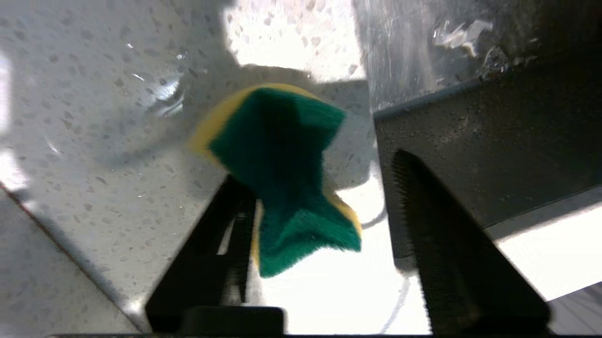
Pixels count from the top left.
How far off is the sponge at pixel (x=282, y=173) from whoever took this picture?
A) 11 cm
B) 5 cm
A
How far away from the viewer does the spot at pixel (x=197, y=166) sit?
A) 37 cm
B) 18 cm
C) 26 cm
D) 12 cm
D
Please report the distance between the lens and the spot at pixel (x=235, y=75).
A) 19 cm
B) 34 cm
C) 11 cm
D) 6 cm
C
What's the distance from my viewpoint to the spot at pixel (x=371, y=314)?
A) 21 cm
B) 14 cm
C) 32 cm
A
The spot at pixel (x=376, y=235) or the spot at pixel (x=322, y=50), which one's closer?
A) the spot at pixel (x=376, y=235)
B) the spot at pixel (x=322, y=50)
B
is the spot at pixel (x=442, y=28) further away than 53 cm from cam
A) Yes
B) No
B
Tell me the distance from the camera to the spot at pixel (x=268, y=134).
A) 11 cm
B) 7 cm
A
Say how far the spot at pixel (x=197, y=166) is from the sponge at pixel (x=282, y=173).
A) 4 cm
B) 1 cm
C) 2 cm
A
